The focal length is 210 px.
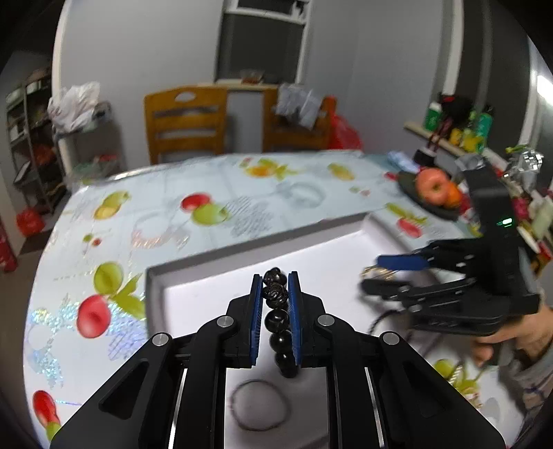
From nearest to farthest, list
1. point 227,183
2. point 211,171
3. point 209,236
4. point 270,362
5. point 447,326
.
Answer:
1. point 447,326
2. point 270,362
3. point 209,236
4. point 227,183
5. point 211,171

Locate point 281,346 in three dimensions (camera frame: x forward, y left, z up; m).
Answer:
(0.111, -0.003, -0.069)

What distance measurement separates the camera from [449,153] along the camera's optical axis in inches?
27.29

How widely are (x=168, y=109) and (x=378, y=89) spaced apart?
3.805ft

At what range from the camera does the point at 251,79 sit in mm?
958

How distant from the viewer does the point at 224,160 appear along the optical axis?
446 mm

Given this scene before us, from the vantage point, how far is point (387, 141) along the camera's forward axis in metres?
1.024

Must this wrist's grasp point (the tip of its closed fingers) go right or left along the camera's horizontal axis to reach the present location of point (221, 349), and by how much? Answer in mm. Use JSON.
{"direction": "left", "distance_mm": 19}

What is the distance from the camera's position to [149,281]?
168mm

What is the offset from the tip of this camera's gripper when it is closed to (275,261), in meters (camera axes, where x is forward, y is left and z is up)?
(0.115, 0.002, -0.004)

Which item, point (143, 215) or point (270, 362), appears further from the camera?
point (143, 215)

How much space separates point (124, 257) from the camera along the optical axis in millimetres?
217

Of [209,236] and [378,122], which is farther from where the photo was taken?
[378,122]

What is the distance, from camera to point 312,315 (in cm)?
8.4

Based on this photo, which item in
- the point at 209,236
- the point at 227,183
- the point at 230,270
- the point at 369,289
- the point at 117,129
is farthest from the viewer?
the point at 117,129

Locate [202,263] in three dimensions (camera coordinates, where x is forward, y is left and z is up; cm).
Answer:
(20.2, 7.4, -3.5)

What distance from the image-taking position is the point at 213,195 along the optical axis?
13.39 inches

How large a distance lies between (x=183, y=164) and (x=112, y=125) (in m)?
0.866

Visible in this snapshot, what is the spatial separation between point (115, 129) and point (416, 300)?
1314mm

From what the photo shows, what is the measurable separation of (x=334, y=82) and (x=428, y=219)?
1196 mm

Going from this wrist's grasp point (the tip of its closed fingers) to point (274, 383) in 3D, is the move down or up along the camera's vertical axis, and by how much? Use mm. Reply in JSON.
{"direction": "down", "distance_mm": 93}

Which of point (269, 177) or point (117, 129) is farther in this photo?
point (117, 129)

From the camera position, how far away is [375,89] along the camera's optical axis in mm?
980

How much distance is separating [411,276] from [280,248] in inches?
7.09

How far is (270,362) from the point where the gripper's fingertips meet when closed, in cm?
8.4

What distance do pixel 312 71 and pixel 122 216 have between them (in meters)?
1.308

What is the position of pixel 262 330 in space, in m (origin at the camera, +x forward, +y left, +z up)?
(0.181, 0.013, -0.094)
